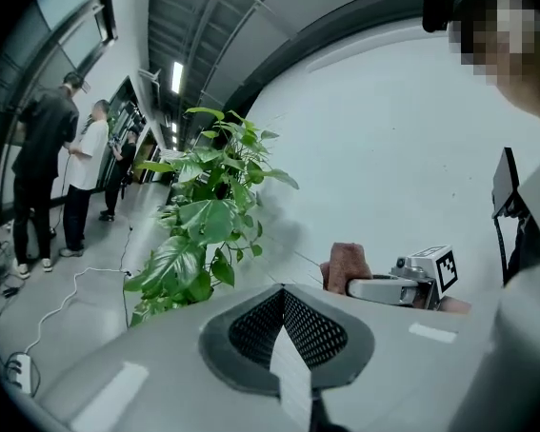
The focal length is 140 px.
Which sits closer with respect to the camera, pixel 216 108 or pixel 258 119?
pixel 258 119

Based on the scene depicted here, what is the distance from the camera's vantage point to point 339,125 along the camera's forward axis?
0.666 meters

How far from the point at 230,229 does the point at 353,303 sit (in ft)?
1.069

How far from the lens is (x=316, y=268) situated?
21.57 inches

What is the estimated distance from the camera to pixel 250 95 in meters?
2.461

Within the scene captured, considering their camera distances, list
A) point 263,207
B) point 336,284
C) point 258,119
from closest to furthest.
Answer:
point 336,284 → point 263,207 → point 258,119

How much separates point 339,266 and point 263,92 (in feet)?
9.762

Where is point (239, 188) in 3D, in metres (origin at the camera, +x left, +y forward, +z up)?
(0.110, 0.507, 0.097)

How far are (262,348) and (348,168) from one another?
0.674m

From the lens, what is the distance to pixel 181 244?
1.637 ft

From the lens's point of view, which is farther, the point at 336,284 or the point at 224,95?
the point at 224,95

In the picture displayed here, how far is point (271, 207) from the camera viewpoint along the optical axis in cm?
88.6

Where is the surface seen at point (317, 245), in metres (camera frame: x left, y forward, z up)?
(-0.200, 0.579, -0.128)

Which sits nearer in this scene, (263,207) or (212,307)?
(212,307)

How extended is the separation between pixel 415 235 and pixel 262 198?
2.835ft

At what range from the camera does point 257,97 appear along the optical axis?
2.247m

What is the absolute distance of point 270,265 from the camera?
752 millimetres

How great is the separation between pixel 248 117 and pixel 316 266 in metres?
2.459

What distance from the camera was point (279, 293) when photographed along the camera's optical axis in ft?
0.312

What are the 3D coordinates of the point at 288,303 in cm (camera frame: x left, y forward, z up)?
(-1.2, 9.4, -6.3)

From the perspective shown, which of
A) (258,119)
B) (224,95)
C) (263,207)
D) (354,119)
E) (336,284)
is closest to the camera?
(336,284)

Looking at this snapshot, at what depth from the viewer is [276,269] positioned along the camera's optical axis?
2.330ft

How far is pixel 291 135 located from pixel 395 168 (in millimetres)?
769
